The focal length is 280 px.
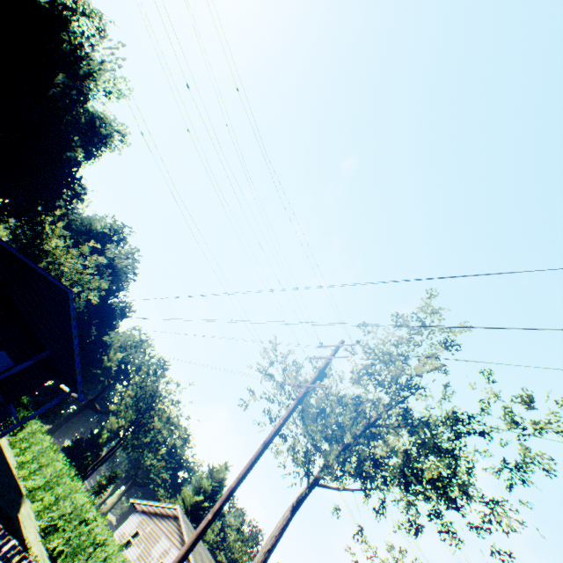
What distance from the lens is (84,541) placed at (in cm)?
1521

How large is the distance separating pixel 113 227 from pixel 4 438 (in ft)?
202

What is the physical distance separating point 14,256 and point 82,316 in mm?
43438

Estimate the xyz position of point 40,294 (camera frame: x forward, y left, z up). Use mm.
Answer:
(14914, 12747, -676)

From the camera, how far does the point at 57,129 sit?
3803 cm

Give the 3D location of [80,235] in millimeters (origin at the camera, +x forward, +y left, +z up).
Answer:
(67688, 48333, 11105)

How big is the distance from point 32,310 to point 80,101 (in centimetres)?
5833

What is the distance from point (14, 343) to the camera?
694 inches

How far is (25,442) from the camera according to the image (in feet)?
84.1

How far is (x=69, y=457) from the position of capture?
2594 inches

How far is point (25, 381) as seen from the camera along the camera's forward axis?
17891mm

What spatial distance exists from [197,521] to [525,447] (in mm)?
70708

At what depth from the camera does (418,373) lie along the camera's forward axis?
14.1 m

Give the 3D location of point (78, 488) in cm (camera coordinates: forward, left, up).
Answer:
(1828, 1317, -1345)

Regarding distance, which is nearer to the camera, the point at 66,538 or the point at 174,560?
the point at 174,560

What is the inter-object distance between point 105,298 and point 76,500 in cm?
5708

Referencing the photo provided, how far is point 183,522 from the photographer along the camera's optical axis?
25000mm

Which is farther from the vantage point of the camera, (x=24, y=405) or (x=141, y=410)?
(x=141, y=410)

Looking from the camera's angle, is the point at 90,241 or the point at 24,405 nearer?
the point at 24,405

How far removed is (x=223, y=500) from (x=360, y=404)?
351 inches

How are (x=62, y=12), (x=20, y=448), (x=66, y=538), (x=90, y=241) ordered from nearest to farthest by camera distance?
(x=66, y=538) < (x=20, y=448) < (x=62, y=12) < (x=90, y=241)

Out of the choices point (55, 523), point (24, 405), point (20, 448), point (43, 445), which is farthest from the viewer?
point (24, 405)

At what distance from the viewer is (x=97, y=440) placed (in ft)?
229
